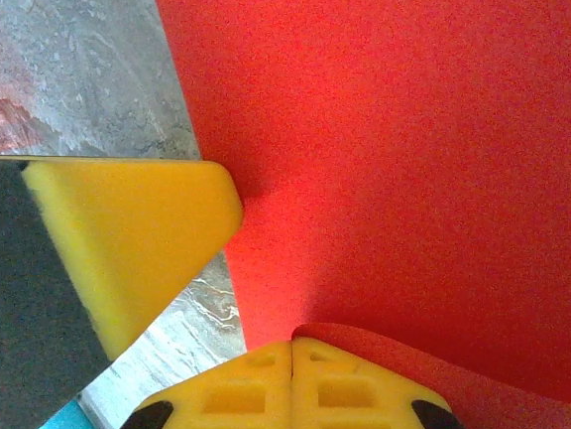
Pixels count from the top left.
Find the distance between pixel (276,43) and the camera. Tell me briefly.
Maybe 3.0 inches.
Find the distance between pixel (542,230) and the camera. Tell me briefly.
Maybe 2.2 inches.
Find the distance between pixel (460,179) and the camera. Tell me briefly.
Maybe 2.4 inches.
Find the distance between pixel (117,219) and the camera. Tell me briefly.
Maybe 2.6 inches.
